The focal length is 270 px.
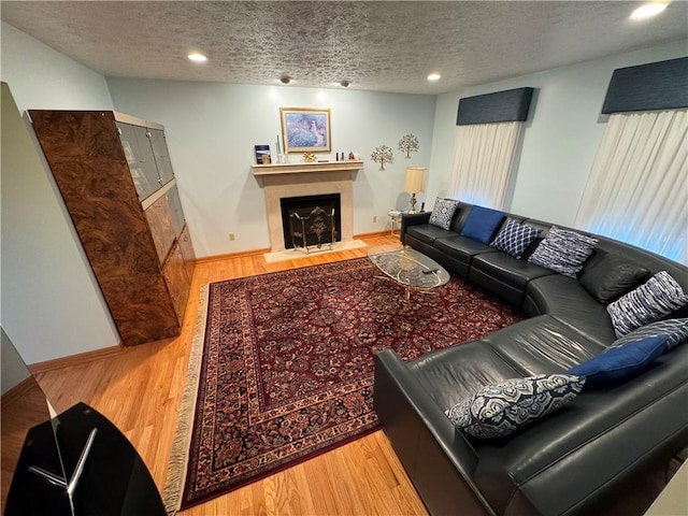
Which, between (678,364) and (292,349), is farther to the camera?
(292,349)

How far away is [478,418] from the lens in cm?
94

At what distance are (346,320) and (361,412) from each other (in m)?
0.97

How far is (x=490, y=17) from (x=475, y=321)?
2348 mm

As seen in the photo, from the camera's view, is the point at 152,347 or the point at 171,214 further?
the point at 171,214

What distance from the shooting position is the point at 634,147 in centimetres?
240

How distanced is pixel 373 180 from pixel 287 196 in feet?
5.11

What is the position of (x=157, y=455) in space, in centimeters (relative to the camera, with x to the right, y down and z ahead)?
(-107, 113, 152)

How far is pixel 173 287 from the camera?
2520 millimetres

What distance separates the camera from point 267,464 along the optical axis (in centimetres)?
146

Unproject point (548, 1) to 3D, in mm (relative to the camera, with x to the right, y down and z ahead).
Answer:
(1133, -1418, 1469)

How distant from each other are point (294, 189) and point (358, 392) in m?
3.12

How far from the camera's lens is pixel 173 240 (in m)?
2.84

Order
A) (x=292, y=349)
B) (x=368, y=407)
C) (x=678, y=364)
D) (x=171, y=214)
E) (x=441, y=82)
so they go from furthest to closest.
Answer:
(x=441, y=82) → (x=171, y=214) → (x=292, y=349) → (x=368, y=407) → (x=678, y=364)

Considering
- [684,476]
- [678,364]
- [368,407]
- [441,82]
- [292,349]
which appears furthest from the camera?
[441,82]

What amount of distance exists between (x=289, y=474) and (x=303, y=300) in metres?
1.70

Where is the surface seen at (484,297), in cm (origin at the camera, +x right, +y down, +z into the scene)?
(158, 44, 300)

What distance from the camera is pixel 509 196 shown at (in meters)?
3.68

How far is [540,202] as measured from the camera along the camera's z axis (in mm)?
3312

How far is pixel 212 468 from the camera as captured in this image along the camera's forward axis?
4.77 ft

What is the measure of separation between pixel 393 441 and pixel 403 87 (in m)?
4.27

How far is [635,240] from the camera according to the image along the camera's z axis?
8.20 feet

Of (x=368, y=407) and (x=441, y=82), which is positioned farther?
(x=441, y=82)
